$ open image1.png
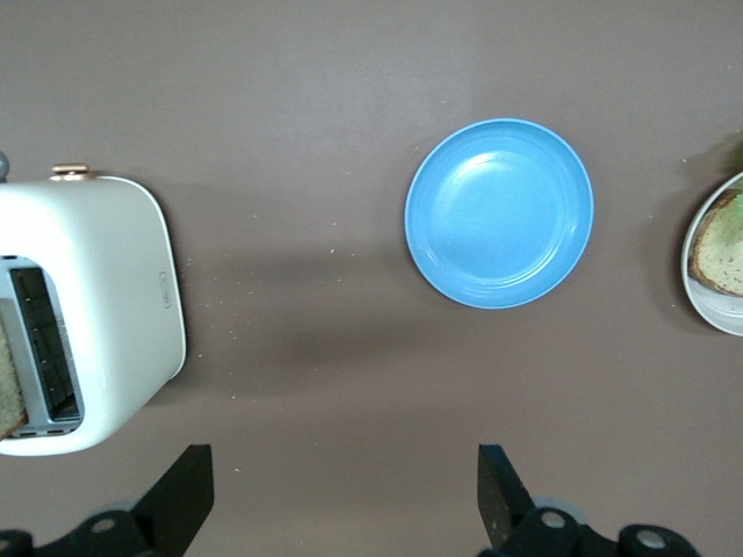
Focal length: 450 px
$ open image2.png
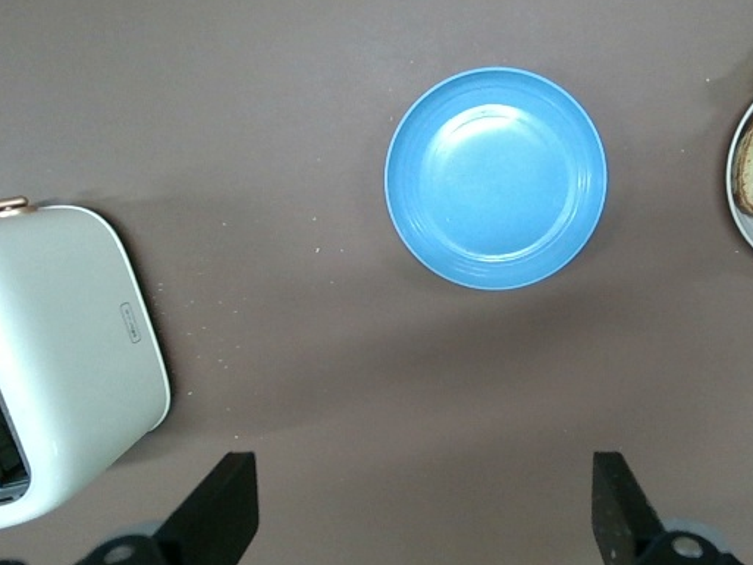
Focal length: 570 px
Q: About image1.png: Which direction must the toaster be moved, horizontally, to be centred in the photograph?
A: Right.
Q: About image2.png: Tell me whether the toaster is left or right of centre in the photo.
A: Left.
